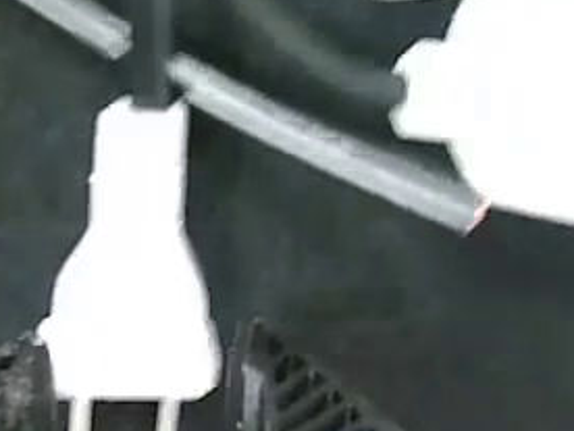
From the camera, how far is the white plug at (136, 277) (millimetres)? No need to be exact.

120 millimetres

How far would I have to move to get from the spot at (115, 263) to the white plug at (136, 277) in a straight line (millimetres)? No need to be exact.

3 millimetres

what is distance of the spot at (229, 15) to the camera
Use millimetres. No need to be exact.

133 millimetres

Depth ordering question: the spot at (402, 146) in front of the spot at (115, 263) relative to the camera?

no

